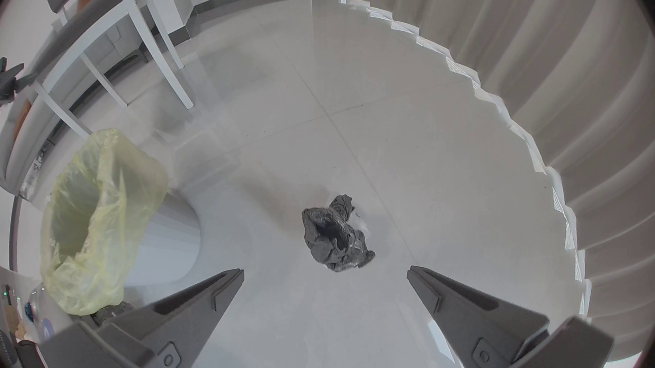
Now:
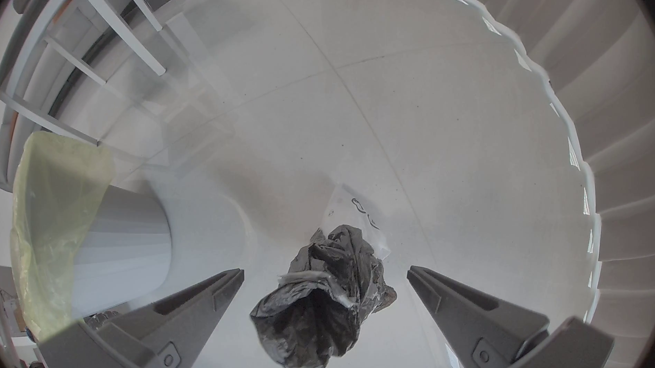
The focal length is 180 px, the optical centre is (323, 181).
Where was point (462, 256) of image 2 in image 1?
[442, 261]
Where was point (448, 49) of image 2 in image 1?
[416, 96]
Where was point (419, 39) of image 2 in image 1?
[392, 90]
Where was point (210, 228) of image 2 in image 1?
[219, 244]
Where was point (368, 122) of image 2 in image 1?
[353, 157]
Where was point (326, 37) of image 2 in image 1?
[319, 91]
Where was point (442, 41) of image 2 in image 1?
[411, 90]
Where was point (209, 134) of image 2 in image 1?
[223, 164]
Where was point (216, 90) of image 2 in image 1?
[229, 129]
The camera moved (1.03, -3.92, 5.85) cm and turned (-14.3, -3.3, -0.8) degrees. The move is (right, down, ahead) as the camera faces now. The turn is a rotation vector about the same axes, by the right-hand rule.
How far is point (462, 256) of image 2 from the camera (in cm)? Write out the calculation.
Same point in image 1: (442, 261)
Lens distortion: too large to triangulate
Depth by eye ≈ 22.0 cm
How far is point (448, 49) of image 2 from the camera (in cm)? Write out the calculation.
Same point in image 1: (416, 96)
Lens distortion: too large to triangulate
Depth by eye ≈ 26.5 cm
